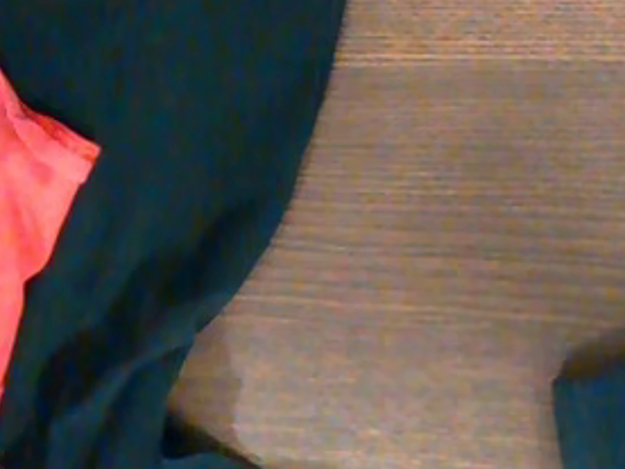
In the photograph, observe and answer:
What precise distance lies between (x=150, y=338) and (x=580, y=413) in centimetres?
16.8

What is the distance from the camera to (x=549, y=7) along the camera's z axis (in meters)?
0.278

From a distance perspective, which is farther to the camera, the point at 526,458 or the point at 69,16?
the point at 69,16

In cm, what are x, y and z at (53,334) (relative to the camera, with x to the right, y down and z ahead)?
(-10.7, 4.2, 31.9)

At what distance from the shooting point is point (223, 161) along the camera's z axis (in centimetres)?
30.5

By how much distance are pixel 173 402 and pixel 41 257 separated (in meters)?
0.081

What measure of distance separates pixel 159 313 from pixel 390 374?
0.095 m

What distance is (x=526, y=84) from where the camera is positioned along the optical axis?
280mm

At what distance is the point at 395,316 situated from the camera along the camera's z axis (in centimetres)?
29.4

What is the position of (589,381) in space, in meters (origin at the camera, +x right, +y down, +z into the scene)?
(0.105, 0.056, 0.268)

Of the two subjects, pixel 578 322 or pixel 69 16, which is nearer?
pixel 578 322

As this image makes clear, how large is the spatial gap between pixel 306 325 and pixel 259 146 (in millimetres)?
75

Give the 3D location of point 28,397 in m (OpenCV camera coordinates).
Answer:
(-0.118, 0.069, 0.320)

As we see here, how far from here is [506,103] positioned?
28.2 cm

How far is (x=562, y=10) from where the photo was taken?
0.277 meters

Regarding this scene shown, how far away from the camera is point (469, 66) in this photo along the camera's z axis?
0.286 meters

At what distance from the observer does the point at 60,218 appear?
309 mm

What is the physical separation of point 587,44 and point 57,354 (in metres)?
0.249

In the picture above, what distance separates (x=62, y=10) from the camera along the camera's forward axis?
0.314 metres

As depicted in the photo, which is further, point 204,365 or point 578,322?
point 204,365

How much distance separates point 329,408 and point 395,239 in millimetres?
75
